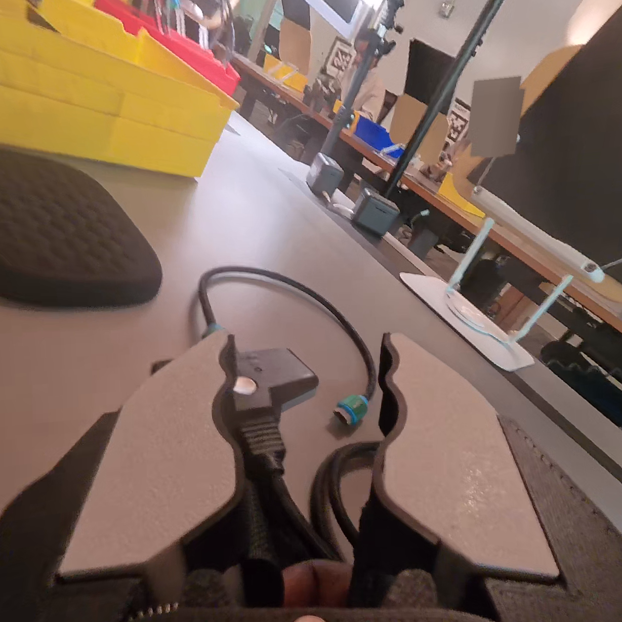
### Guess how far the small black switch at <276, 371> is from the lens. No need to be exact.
~233mm

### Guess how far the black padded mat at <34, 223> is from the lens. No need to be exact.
~281mm

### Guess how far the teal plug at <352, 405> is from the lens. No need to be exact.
~294mm

